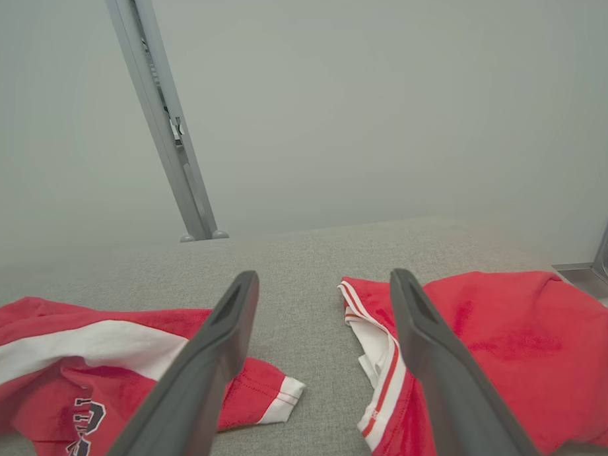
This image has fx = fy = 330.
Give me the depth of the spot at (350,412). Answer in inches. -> It's roughly 8.3 inches from the lens.
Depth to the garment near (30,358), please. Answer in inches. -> Its depth is about 8.5 inches.
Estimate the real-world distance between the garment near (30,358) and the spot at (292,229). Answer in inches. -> The distance is about 23.5 inches.
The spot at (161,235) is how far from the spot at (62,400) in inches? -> Just about 24.7 inches.
